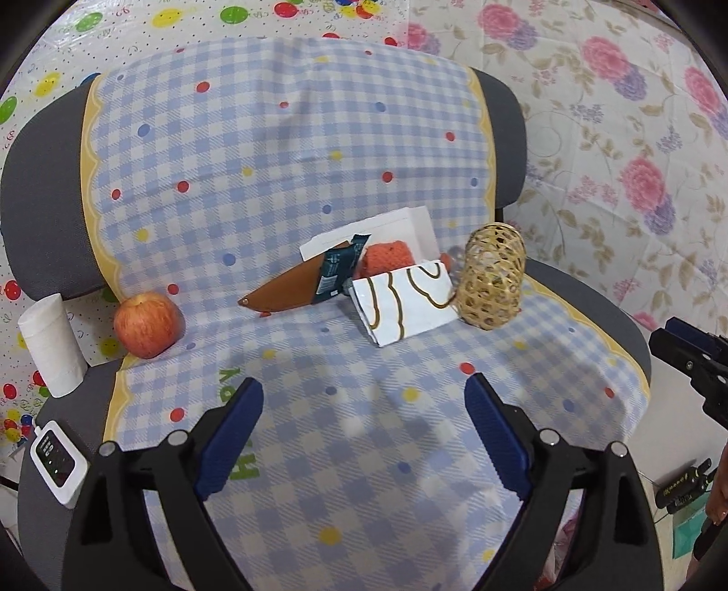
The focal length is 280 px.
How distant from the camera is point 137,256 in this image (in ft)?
0.77

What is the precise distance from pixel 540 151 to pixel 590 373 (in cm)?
47.6

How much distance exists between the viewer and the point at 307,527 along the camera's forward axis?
127 mm

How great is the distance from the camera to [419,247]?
0.35 metres

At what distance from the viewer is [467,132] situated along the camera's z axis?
1.154 feet

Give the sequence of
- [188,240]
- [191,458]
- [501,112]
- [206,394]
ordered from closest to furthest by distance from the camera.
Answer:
1. [191,458]
2. [206,394]
3. [188,240]
4. [501,112]

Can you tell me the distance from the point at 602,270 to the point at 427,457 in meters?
0.58

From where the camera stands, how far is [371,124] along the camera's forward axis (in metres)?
0.30

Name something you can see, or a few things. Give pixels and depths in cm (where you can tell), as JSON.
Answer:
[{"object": "red apple", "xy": [145, 324], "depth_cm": 22.5}, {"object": "brown leather pointed sheath", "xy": [281, 291], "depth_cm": 31.9}, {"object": "grey office chair", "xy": [43, 204]}, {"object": "woven bamboo basket", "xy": [492, 277], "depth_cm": 25.8}, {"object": "white paper roll", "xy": [50, 342]}, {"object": "dark teal snack wrapper", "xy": [337, 271], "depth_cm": 30.3}]

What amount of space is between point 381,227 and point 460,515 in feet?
1.01

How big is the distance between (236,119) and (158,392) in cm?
28.4

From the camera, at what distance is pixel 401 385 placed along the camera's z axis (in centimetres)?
21.9

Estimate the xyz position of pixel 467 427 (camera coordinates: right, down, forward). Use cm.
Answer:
(7.6, 8.8, 18.2)

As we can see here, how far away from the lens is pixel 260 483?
5.91 inches

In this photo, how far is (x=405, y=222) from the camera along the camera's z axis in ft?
1.10

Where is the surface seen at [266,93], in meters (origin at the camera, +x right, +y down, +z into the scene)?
(-0.104, -0.229, 0.224)

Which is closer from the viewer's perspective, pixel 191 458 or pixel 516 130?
pixel 191 458

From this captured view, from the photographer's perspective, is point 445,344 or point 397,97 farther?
point 397,97
